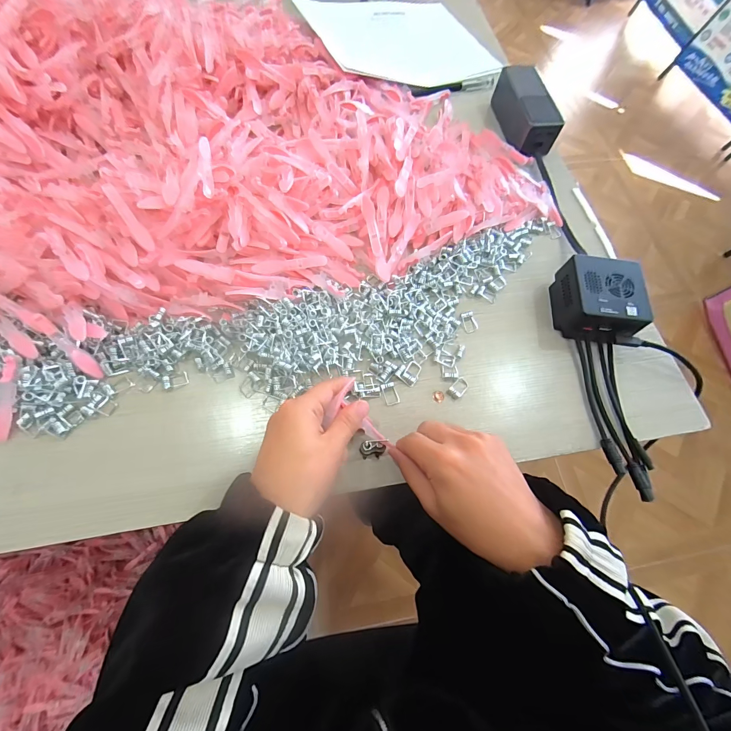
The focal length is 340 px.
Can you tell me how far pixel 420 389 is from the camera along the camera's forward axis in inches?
13.75

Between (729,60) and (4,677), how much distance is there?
3.259 m

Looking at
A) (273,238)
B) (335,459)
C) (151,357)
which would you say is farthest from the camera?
(273,238)

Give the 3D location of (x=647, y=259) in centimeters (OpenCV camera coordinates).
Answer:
(108.7, -40.7, 132.4)

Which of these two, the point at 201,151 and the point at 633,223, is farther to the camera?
the point at 633,223

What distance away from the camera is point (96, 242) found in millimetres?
347

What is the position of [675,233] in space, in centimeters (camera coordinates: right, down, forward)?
(128.0, -54.5, 141.7)

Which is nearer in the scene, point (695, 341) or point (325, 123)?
point (325, 123)

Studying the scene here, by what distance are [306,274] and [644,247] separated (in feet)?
5.047

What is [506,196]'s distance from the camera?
44.2cm

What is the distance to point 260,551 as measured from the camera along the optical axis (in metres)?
0.210

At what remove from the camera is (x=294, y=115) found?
478 millimetres

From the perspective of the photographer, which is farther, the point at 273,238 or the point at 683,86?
the point at 683,86

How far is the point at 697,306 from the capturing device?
4.118 feet

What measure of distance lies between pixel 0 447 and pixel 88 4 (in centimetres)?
52.0

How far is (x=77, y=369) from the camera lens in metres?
0.326

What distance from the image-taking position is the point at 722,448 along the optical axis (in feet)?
3.544

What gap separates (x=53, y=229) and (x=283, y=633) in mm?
407

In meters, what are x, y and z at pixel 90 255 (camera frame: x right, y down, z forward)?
(-0.269, -0.107, 0.336)

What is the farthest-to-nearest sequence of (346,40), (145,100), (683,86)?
(683,86) > (346,40) > (145,100)

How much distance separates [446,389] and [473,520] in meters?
0.141

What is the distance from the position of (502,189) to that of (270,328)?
34.3cm

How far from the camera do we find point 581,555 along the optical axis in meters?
0.226
